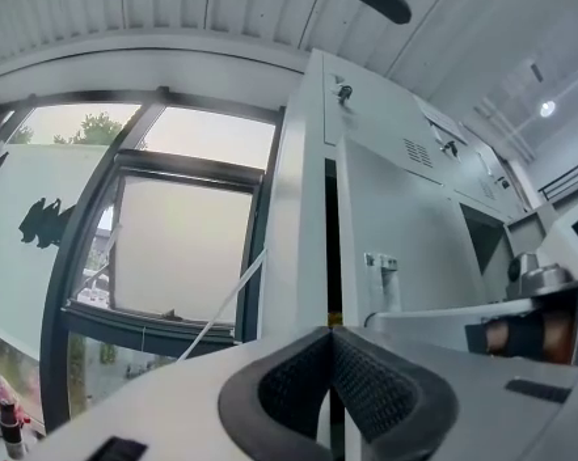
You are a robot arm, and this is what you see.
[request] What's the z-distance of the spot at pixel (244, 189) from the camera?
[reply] 112.9 cm.
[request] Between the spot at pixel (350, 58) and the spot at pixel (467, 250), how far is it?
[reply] Around 168.9 cm.
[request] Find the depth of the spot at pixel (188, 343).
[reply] Roughly 71.0 cm.
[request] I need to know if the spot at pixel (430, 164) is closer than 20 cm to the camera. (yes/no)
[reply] no
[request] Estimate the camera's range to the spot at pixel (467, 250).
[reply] It's 24.0 cm away.
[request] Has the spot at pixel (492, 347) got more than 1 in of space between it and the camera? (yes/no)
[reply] yes
